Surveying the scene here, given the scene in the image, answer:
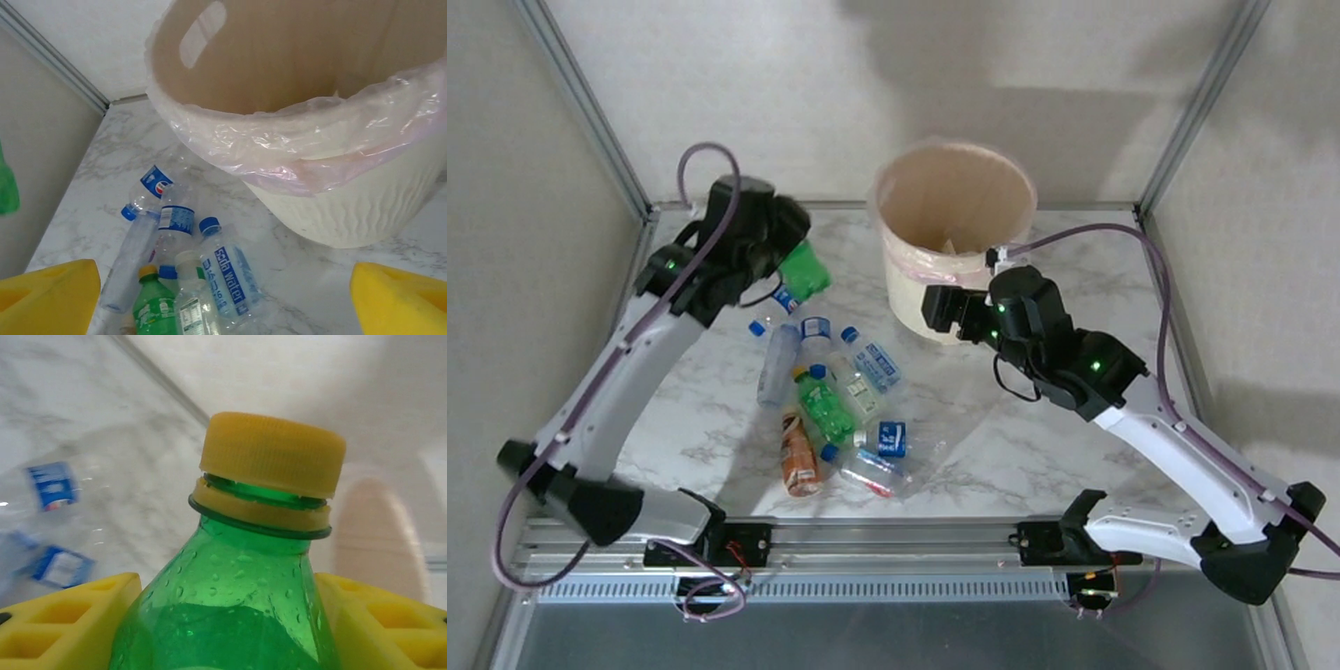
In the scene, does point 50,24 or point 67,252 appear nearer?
point 67,252

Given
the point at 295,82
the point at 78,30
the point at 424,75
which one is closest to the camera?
the point at 424,75

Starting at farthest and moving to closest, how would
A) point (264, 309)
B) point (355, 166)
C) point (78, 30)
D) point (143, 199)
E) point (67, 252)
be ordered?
point (78, 30) > point (67, 252) > point (143, 199) > point (264, 309) > point (355, 166)

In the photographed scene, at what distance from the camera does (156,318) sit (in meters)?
0.37

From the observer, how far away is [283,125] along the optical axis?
0.14m

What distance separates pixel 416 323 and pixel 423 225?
352mm

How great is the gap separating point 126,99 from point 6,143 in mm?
327

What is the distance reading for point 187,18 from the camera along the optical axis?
275mm

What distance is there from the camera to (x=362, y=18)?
312 millimetres

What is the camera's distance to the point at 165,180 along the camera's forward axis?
1.671 feet

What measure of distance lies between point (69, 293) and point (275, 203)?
8.54 inches

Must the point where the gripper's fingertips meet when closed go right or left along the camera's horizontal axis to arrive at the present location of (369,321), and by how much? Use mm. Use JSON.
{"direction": "right", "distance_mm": 44}

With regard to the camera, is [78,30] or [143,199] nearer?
[143,199]

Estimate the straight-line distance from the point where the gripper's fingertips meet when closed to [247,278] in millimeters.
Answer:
281

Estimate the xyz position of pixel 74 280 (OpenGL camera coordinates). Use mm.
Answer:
(-44, -33, -80)

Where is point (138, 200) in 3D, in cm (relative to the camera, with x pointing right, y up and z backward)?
(-15.8, -5.8, -51.3)

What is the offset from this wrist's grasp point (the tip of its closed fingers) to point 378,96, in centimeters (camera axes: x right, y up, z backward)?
(6.9, 6.9, -2.8)

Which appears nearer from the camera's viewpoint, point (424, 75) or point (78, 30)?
point (424, 75)

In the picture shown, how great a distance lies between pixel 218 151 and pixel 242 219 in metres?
0.31

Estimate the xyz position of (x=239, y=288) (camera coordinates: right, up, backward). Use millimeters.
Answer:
(20, -150, -344)

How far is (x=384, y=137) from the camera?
13.8 centimetres

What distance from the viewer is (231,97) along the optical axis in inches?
13.59

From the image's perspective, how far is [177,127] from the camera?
0.590 feet

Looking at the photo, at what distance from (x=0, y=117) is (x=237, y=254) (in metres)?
0.65

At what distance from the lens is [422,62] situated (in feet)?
0.91

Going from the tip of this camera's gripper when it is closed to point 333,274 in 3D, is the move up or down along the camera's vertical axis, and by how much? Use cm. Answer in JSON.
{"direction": "down", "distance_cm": 10.2}

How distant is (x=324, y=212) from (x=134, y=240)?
1.121ft
